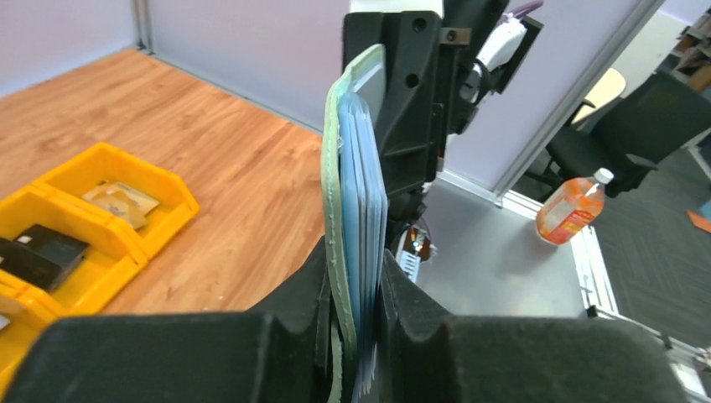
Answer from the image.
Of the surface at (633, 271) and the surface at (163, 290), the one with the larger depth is the surface at (633, 271).
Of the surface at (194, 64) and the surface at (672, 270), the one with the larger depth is the surface at (672, 270).
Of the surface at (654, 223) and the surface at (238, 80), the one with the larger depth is the surface at (654, 223).
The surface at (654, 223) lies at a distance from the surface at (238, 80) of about 335 centimetres.
